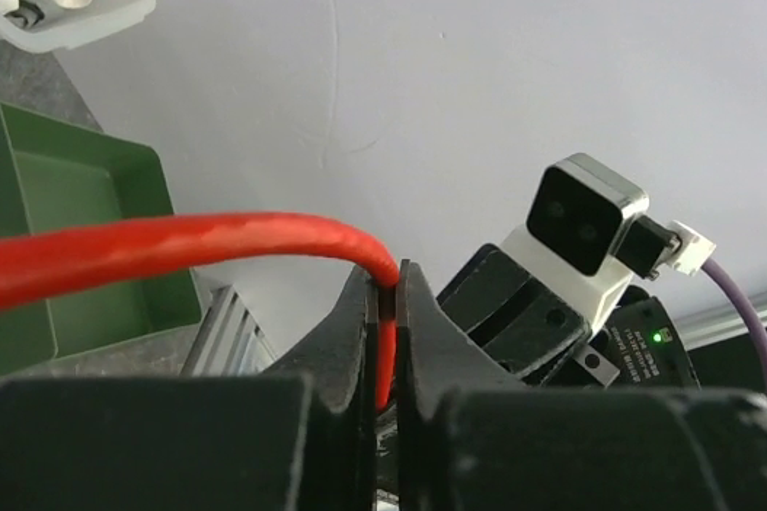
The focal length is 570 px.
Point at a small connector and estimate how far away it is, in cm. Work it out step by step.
Location: (696, 248)
Opposite edges: (672, 268), (695, 231)
Apparent size = sqrt((695 - 672)^2 + (268 - 231)^2) = 44 px
True size: about 1.9 cm
Distance = focal length * true size / apparent size = 570 * 1.9 / 44 = 24.6 cm
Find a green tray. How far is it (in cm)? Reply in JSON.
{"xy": [104, 175], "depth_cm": 56.3}
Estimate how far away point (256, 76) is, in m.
0.622
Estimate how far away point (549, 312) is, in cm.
24.2
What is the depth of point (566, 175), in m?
0.251
